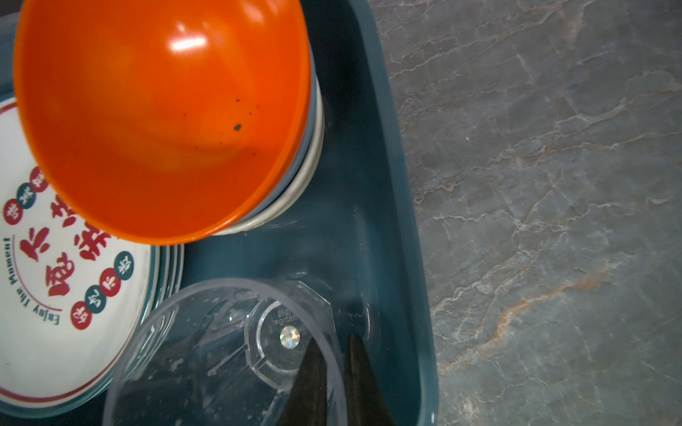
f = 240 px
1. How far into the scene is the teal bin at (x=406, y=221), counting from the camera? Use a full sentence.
Seen from the camera, the teal bin at (x=406, y=221) lies at a depth of 106 millimeters.
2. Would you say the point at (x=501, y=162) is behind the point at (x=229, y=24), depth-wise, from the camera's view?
yes
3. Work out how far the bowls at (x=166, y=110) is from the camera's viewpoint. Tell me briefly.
The camera depth at the bowls at (x=166, y=110) is 113 millimeters.
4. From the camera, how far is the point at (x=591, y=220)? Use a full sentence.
The z-distance from the camera to the point at (x=591, y=220) is 162 millimeters.
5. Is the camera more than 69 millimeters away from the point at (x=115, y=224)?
yes
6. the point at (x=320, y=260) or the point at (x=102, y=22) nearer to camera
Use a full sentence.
For the point at (x=320, y=260) versus the point at (x=102, y=22), closer to the camera is the point at (x=102, y=22).
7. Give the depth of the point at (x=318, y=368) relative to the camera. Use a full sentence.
The point at (x=318, y=368) appears at a camera distance of 75 millimeters.
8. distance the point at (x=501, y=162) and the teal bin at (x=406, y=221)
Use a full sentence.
The point at (x=501, y=162) and the teal bin at (x=406, y=221) sit about 114 millimeters from each other.
